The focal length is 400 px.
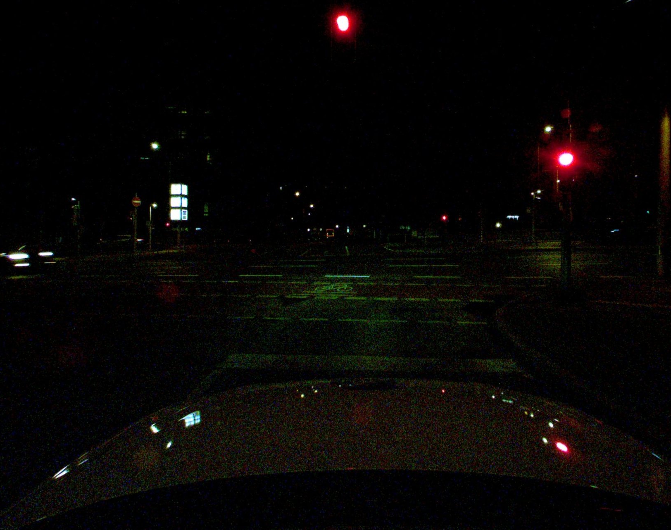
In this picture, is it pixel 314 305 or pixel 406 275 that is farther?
pixel 406 275

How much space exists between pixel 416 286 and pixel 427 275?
246 cm

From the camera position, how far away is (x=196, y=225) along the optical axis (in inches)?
2405

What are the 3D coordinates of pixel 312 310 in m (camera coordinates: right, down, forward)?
(-0.45, 0.86, 7.92)

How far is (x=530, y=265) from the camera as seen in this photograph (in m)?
16.2

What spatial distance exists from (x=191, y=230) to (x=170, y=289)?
158 ft

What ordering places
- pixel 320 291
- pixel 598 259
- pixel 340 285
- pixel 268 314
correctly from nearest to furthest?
pixel 268 314 → pixel 320 291 → pixel 340 285 → pixel 598 259

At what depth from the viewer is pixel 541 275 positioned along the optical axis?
13.1 metres

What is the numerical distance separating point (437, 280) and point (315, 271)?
470 cm

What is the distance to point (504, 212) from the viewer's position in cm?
6029

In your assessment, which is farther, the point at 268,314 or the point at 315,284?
the point at 315,284

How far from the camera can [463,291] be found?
1016 centimetres

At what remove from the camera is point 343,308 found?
8030 mm

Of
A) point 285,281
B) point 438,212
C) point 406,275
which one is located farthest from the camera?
point 438,212

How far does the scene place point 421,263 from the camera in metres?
17.6

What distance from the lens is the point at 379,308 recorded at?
7.95m

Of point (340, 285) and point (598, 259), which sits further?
point (598, 259)

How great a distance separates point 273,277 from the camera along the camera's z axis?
43.9 ft

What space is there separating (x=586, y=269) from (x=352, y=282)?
8969mm

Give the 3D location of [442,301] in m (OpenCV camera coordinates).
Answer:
(2.31, 0.78, 8.71)

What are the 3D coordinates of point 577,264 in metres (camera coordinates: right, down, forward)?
(9.85, -0.02, 15.91)

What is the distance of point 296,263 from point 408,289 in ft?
29.9

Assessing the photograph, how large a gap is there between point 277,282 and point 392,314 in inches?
212
